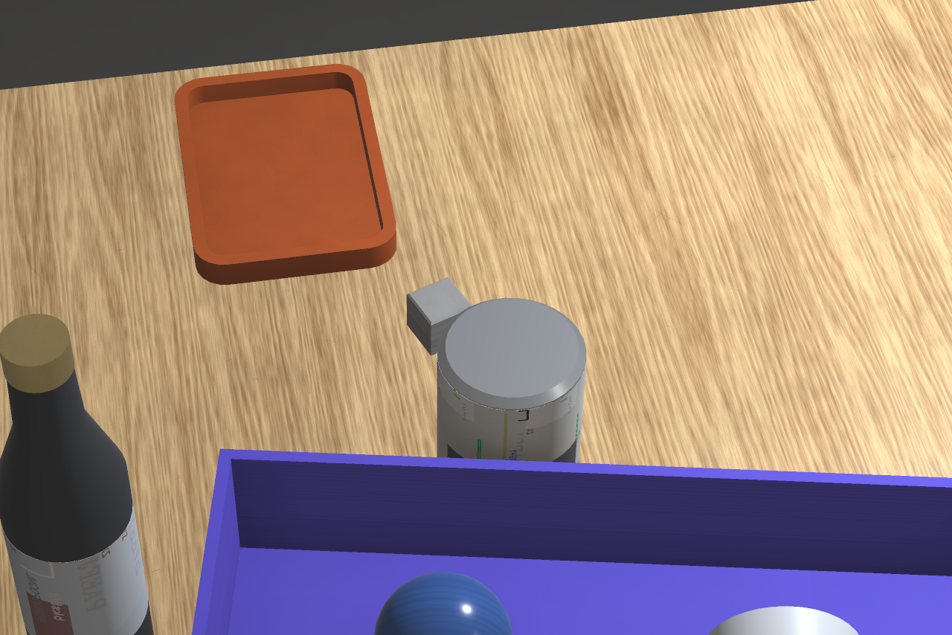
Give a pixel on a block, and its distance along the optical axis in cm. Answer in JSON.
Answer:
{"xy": [433, 311], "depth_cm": 123.8}

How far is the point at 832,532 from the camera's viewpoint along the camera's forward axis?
1125 millimetres

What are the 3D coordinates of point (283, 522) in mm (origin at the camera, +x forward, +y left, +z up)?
(1138, 97, -104)

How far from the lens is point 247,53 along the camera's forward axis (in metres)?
2.633

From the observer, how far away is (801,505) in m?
1.111

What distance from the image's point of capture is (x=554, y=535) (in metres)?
1.137

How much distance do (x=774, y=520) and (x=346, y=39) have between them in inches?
63.82

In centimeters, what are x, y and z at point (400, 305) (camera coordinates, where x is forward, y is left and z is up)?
(127.7, 4.3, 0.7)

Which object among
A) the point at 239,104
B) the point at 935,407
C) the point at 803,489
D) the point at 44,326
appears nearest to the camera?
the point at 44,326

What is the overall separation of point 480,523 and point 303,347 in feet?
0.590

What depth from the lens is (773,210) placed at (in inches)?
52.50

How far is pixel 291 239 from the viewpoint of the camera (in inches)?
51.48

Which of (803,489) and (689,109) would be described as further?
(689,109)

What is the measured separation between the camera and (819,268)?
1.302 meters

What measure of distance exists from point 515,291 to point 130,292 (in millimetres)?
219

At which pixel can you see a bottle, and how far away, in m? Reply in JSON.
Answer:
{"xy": [65, 497], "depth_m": 0.986}

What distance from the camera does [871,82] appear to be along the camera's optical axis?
1413 mm

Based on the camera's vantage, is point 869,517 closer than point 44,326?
No

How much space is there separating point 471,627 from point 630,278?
31.1 cm
